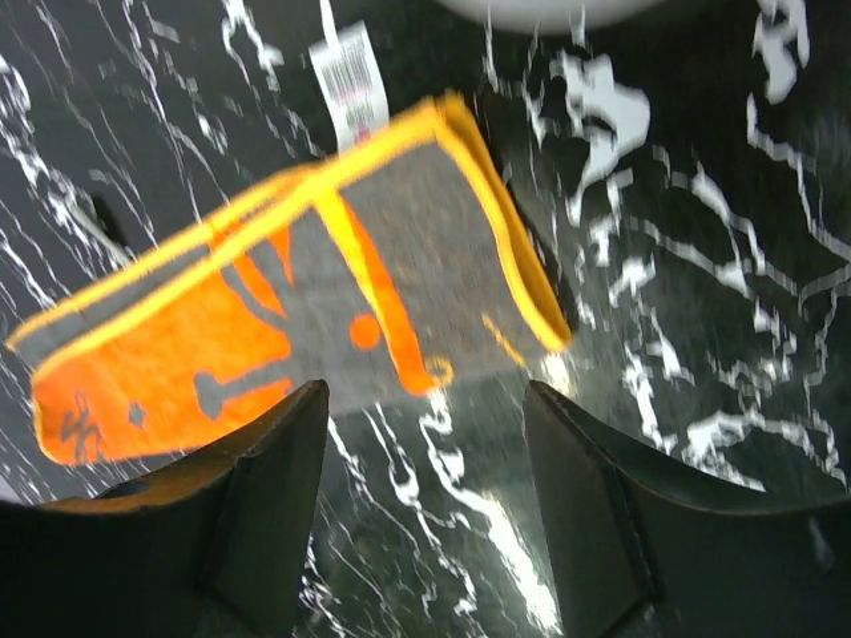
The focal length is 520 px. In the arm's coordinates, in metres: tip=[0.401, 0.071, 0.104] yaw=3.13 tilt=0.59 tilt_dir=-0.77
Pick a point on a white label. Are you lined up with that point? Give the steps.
White label: at (343, 63)
Going straight down, the gripper lands at: (511, 292)
Error right in the image ≈ -0.082 m
Error up in the image ≈ 0.084 m
Image right, in the arm's axes = (cos(yaw), sin(yaw)) = (cos(3.13), sin(3.13)) = (-1.000, 0.012)
Image up, in the arm's axes = (-sin(yaw), cos(yaw)) = (-0.012, -1.000)
Move = error right × image right + error up × image up = -0.082 × (-1.000, 0.012) + 0.084 × (-0.012, -1.000) = (0.081, -0.085) m
Target = tip + move = (0.401, 0.071) + (0.081, -0.085) = (0.482, -0.014) m
Length of the move = √(0.081² + (-0.085)²) = 0.117 m
Lined up (within 0.02 m)? 0.117 ≥ 0.02, so no
